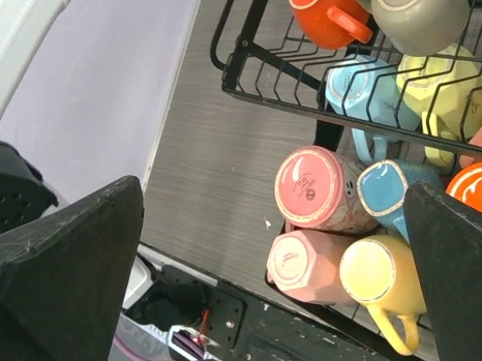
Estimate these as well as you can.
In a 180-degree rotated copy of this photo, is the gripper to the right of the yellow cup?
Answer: yes
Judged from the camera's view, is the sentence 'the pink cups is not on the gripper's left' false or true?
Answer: true
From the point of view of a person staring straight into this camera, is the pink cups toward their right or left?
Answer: left
